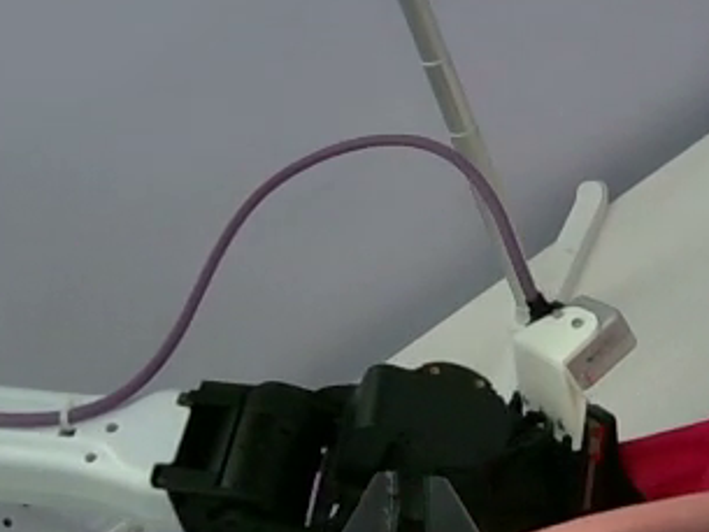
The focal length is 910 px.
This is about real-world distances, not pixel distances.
How far is pixel (52, 405) from pixel (340, 131)?
44.0 cm
What's the distance to pixel (196, 342) from the camera position?
90.2 cm
I need the depth offset of pixel (340, 131) relative to pixel (452, 451), please.
44.4 cm
So how far away from us is pixel (473, 275) in this picture?
99.9 cm
